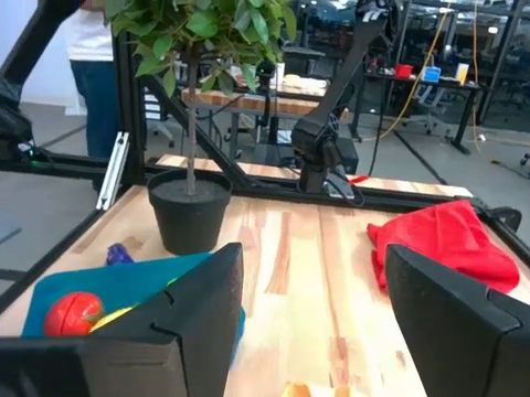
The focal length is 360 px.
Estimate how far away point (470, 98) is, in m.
4.287
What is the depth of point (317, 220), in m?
0.672
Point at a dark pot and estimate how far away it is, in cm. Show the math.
Location: (191, 210)
Endpoints: (154, 214), (227, 206)
Apparent span = √((227 − 154)² + (214 − 206)²) = 73 px
Real span ≈ 9.9 cm
Distance from the camera = focal length × real span / apparent span = 360 × 9.9 / 73 = 48.8 cm
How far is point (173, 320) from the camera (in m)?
0.062
